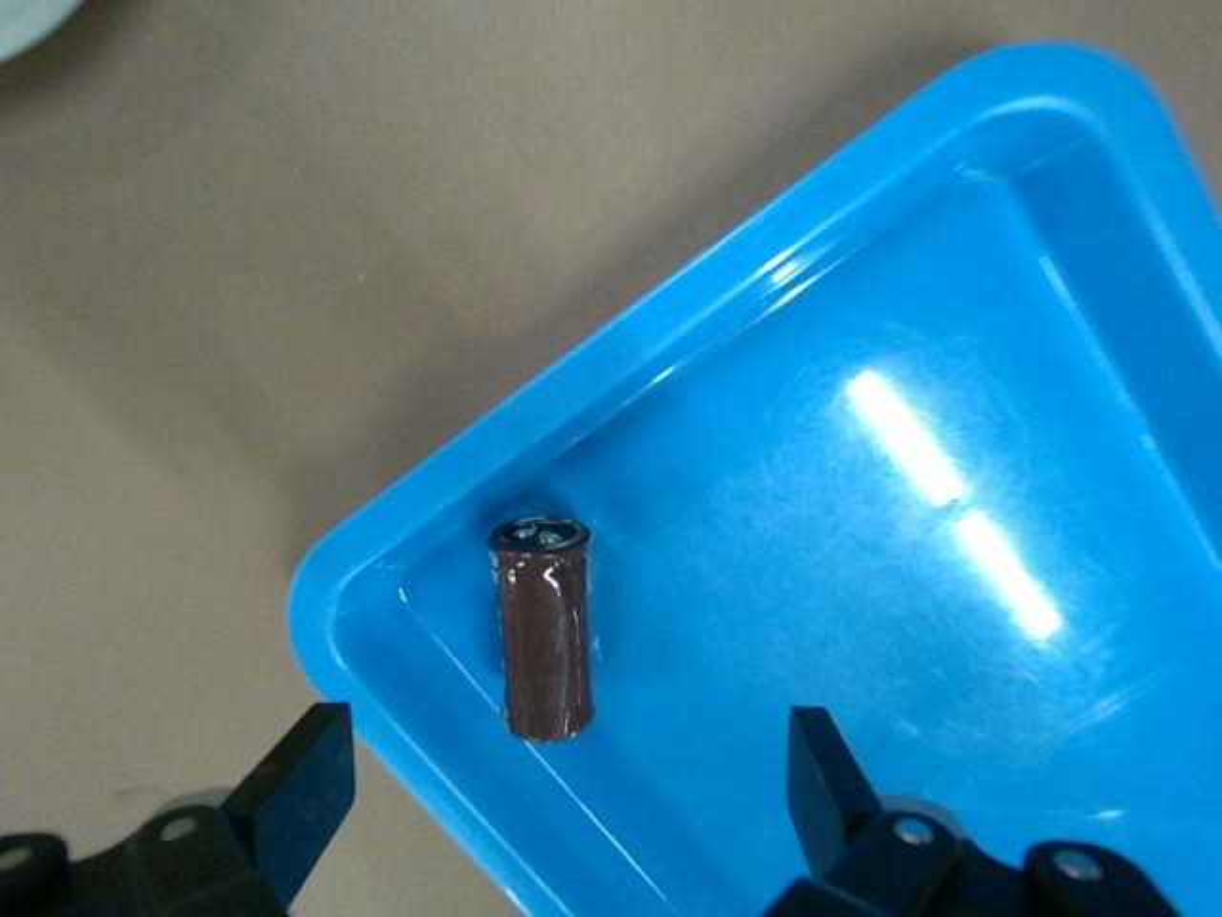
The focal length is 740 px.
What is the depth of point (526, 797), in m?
0.243
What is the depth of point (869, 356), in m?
0.210
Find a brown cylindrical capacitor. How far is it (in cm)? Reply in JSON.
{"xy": [545, 631], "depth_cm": 20.8}
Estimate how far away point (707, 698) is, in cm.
24.2
